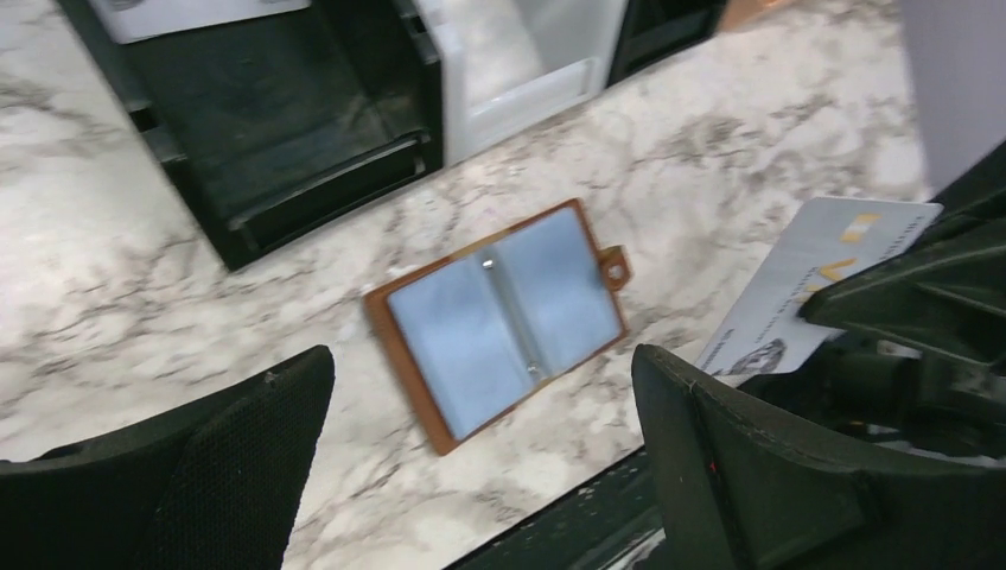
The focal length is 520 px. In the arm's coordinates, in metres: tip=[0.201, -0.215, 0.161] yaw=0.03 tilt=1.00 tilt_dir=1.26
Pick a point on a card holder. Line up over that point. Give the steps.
Card holder: pixel (494, 320)
Going straight down, the gripper lands at: (366, 335)
Offset right in the picture ≈ 0.075 m
Offset up in the picture ≈ 0.008 m
Picture right, in the arm's axes = (cos(yaw), sin(yaw)) = (cos(0.03), sin(0.03)) = (1.000, 0.030)
Picture up, in the arm's axes = (-sin(yaw), cos(yaw)) = (-0.030, 1.000)
Move = offset right · picture right + offset up · picture up = 0.075 · (1.000, 0.030) + 0.008 · (-0.030, 1.000) = (0.075, 0.010) m
Target = tip + move = (0.201, -0.215) + (0.075, 0.010) = (0.276, -0.205) m
Distance to move = √(0.075² + 0.010²) = 0.076 m
Lined up already (within 0.02 m)? 0.076 ≥ 0.02, so no
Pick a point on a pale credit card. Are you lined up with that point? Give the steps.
Pale credit card: pixel (847, 232)
Going straight down, the gripper lands at: (366, 335)
Offset right in the picture ≈ 0.108 m
Offset up in the picture ≈ 0.038 m
Picture right, in the arm's axes = (cos(yaw), sin(yaw)) = (cos(0.03), sin(0.03)) = (1.000, 0.030)
Picture up, in the arm's axes = (-sin(yaw), cos(yaw)) = (-0.030, 1.000)
Move = offset right · picture right + offset up · picture up = 0.108 · (1.000, 0.030) + 0.038 · (-0.030, 1.000) = (0.107, 0.041) m
Target = tip + move = (0.201, -0.215) + (0.107, 0.041) = (0.308, -0.174) m
Distance to move = √(0.107² + 0.041²) = 0.115 m
Lined up (within 0.02 m)? 0.115 ≥ 0.02, so no
